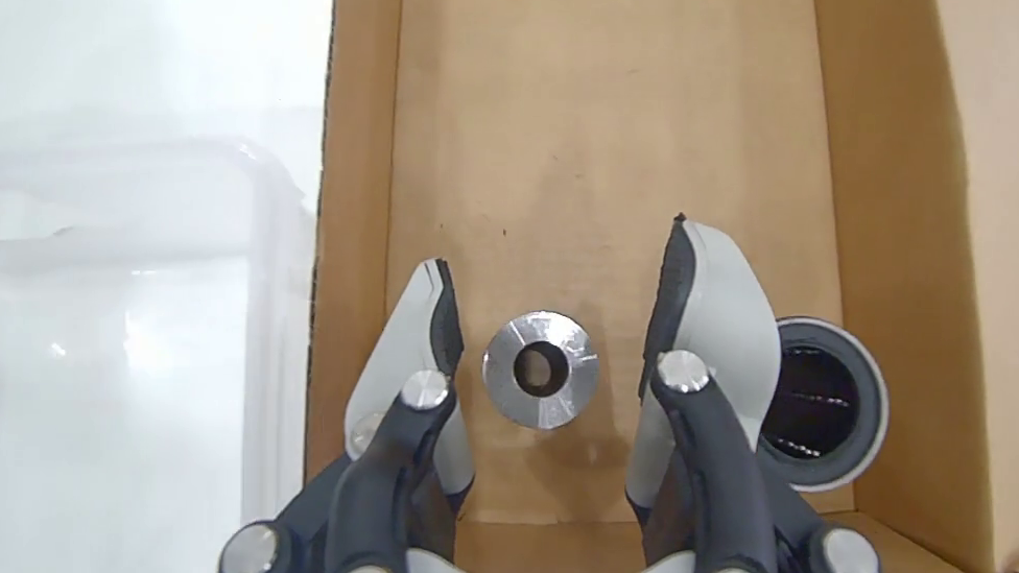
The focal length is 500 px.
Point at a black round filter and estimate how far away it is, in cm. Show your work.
Location: (825, 422)
Opposite edges: (813, 489), (840, 328)
Size in pixels = sqrt((840 - 813)^2 + (489 - 328)^2) = 163 px
Actual size ≈ 4.8 cm
Depth = focal length * actual size / size in pixels = 500 * 4.8 / 163 = 14.7 cm
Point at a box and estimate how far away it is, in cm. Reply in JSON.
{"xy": [857, 24], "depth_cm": 20.9}
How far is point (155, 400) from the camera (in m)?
0.20
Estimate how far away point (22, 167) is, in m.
0.21
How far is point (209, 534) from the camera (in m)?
0.20
